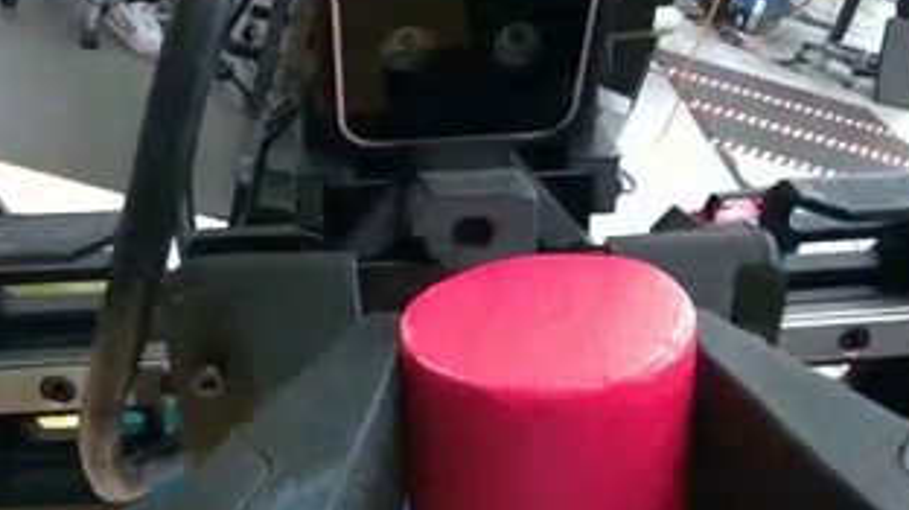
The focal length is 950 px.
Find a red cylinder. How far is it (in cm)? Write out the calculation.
Pixel: (546, 342)
Endpoints: (412, 489), (686, 489)
Size in the image = 686 - 412 = 274 px
Actual size ≈ 2.7 cm
Distance from the camera = focal length · actual size / size in the image = 950 · 2.7 / 274 = 9.4 cm
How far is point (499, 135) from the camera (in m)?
0.17
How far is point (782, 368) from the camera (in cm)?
8.8
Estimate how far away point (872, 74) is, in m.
5.20
